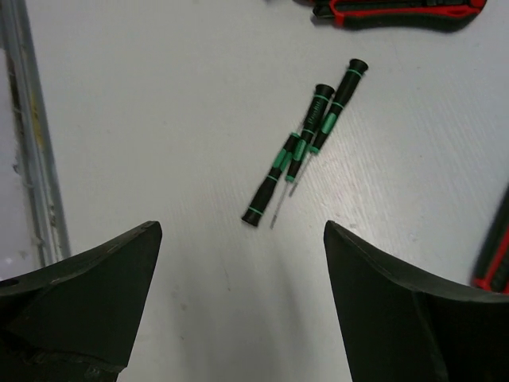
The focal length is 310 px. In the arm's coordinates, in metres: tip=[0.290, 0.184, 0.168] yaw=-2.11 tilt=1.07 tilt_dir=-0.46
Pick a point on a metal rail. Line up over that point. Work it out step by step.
Metal rail: at (32, 143)
Going straight down, the gripper lands at: (269, 241)
Gap right in the picture ≈ -0.272 m
Gap up in the picture ≈ 0.109 m
Picture right, in the arm's axes = (cos(yaw), sin(yaw)) = (cos(-2.11), sin(-2.11)) = (-0.513, -0.858)
Picture up, in the arm's axes = (-sin(yaw), cos(yaw)) = (0.858, -0.513)
Move = gap right * picture right + gap up * picture up = -0.272 * (-0.513, -0.858) + 0.109 * (0.858, -0.513) = (0.233, 0.177) m
Target = tip + move = (0.290, 0.184) + (0.233, 0.177) = (0.523, 0.361) m
Distance to move = sqrt(0.233^2 + 0.177^2) = 0.293 m
Lined up before the move (within 0.02 m)? 0.293 >= 0.02, so no
